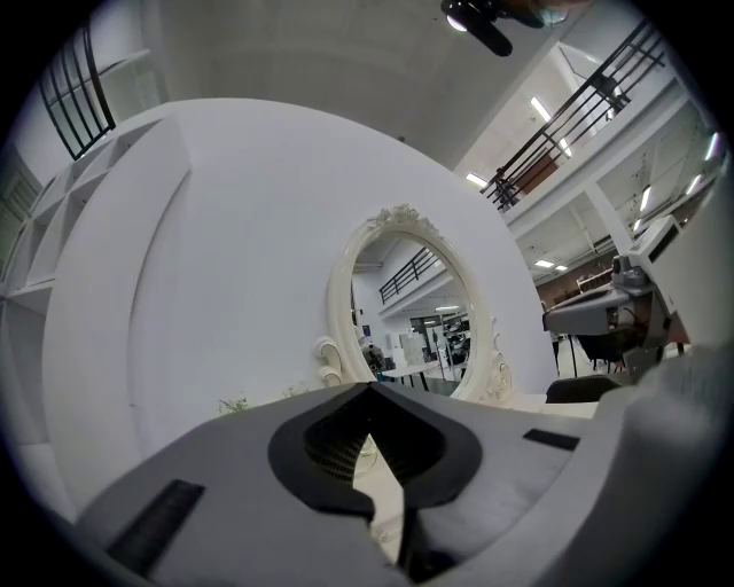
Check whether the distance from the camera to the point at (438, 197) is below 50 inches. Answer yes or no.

Yes.

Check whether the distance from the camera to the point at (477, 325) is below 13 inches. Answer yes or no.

No.

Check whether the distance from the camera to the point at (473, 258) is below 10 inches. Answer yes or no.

No.

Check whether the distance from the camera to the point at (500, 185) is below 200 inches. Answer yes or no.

Yes.

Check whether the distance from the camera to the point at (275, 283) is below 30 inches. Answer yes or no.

Yes.

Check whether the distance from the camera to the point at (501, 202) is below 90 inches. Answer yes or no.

No.

